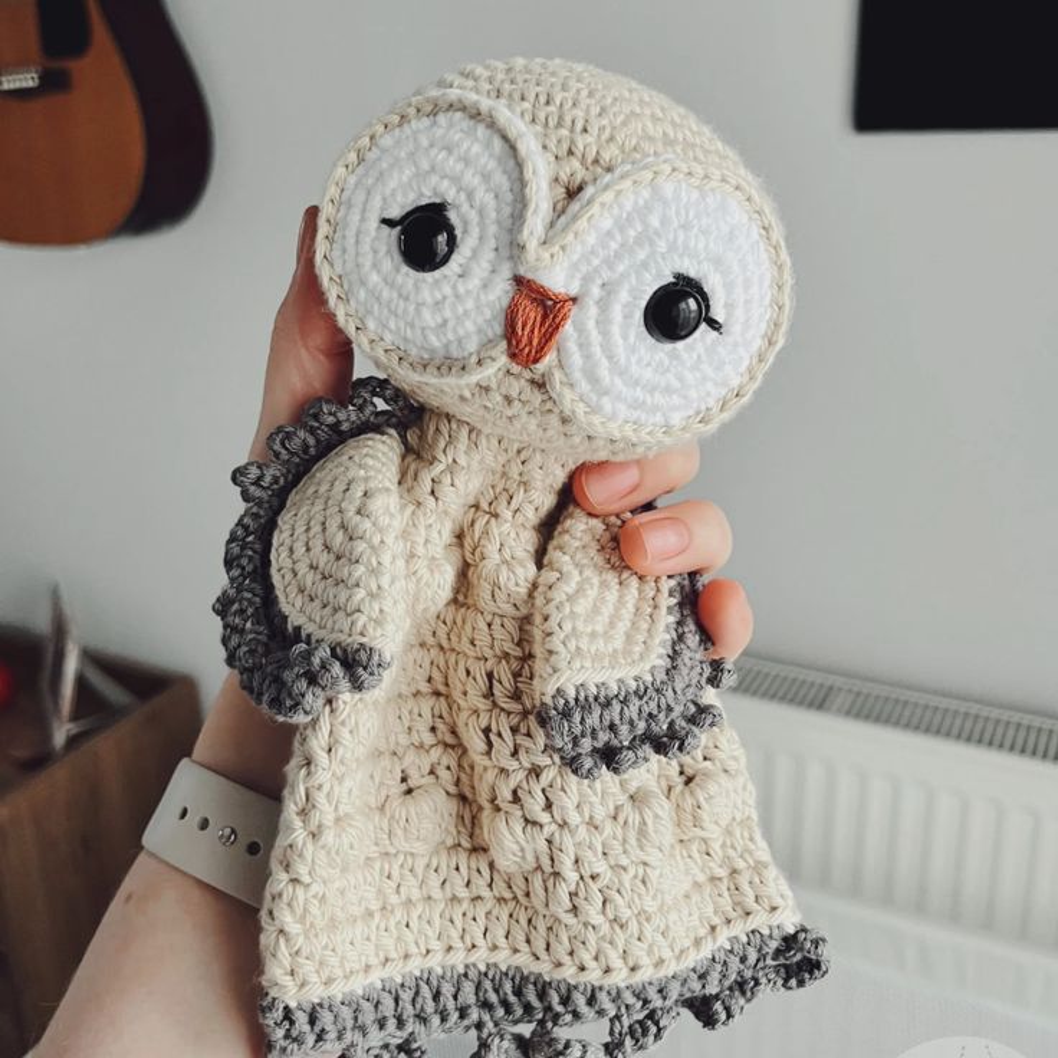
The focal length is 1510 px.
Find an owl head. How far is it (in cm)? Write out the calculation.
Position in the image: (554, 258)
Edge pixels: (329, 184), (782, 331)
Size in pixels = √((782 − 329)² + (331 − 184)²) = 476 px
Actual size ≈ 11.2 cm
Distance = focal length × actual size ÷ size in pixels = 1510 × 11.2 ÷ 476 = 35.5 cm
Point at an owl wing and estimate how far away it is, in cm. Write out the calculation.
Position in the image: (316, 554)
Edge pixels: (282, 718), (357, 381)
Size in pixels = √((357 − 282)² + (718 − 381)²) = 345 px
Actual size ≈ 8.6 cm
Distance = focal length × actual size ÷ size in pixels = 1510 × 8.6 ÷ 345 = 37.6 cm
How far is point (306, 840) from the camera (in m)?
0.37
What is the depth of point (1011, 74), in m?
0.54
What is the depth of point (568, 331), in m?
0.35
